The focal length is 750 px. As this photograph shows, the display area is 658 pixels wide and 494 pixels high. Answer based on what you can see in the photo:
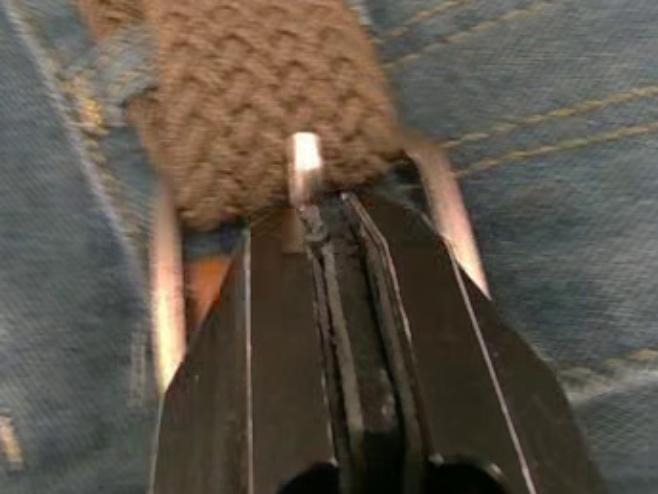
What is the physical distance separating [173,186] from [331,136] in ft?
0.067

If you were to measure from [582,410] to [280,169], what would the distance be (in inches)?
1.75

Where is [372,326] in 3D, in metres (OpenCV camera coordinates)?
(0.004, 0.007, 0.071)

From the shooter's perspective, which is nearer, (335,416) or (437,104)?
(335,416)

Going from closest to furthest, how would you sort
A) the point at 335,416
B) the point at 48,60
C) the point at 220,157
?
the point at 335,416
the point at 220,157
the point at 48,60

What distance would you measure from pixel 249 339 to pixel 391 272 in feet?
0.054

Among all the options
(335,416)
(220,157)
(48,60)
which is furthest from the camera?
(48,60)

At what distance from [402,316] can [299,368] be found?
1.1 centimetres

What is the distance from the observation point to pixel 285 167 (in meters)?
0.091

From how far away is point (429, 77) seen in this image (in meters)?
0.108

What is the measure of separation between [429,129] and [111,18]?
51mm

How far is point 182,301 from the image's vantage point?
8.7cm

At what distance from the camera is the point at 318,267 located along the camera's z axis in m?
0.076

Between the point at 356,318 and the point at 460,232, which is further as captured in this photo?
the point at 460,232

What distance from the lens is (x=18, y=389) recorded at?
96 mm

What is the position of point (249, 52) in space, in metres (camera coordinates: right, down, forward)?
(-0.010, -0.025, 0.093)

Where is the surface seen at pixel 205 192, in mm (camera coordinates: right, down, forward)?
(-15, -7, 89)

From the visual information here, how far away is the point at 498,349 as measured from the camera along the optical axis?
0.069m

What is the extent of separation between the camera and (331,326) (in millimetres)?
70

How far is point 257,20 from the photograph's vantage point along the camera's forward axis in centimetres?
9.6

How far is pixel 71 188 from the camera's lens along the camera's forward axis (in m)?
0.107

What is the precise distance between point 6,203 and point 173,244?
0.036 metres

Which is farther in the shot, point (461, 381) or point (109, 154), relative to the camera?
point (109, 154)
